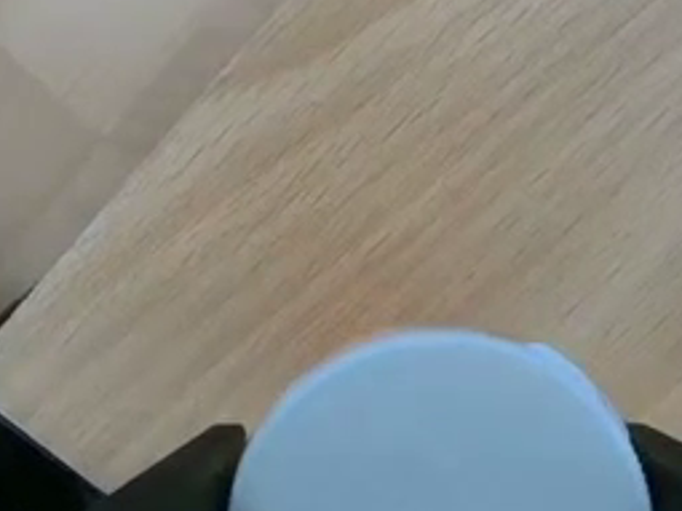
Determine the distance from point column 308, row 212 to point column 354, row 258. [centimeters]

1.2 centimeters

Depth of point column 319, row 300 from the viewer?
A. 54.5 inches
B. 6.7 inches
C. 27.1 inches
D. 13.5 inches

B

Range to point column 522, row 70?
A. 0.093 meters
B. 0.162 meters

B

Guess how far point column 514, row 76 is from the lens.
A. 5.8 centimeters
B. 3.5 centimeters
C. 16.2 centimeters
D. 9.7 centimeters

C

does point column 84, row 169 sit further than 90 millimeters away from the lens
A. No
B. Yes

B

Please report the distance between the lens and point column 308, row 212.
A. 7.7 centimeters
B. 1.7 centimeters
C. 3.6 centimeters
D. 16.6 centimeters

D

